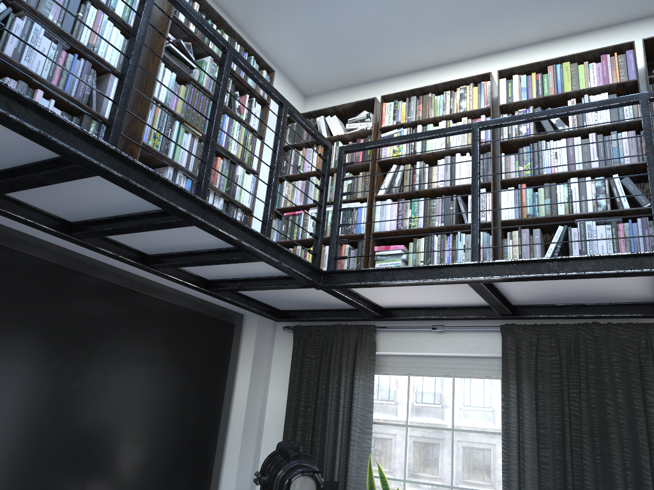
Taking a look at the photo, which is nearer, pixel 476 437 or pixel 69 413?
pixel 69 413

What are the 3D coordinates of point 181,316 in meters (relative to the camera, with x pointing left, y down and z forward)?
(0.96, 0.63, 3.74)

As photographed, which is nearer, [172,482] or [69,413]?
[69,413]

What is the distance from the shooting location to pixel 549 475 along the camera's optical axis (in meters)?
3.12

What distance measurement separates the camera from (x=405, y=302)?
380 cm

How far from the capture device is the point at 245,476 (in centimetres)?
398

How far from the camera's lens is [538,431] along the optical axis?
10.6ft

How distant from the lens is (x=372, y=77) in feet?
15.9

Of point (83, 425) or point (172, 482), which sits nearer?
point (83, 425)

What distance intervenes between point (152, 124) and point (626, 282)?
267 cm

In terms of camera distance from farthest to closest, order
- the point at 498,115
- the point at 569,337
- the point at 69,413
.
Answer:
the point at 498,115 > the point at 569,337 > the point at 69,413

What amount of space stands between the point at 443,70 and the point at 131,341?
3118 millimetres

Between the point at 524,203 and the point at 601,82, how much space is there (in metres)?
0.93

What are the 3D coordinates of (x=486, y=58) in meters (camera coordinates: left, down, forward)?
(-1.25, -1.29, 4.43)

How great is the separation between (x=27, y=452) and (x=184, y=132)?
6.20ft

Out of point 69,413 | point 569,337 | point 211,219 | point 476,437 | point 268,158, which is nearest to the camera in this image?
point 211,219

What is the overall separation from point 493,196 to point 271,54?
2209 millimetres

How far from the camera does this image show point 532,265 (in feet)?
9.08

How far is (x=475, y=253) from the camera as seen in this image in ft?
9.58

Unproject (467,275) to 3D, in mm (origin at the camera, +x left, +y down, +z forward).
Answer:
(-723, 276, 2907)

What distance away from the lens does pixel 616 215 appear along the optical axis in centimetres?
333

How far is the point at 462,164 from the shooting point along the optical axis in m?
3.90

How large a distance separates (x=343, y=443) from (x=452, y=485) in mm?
727
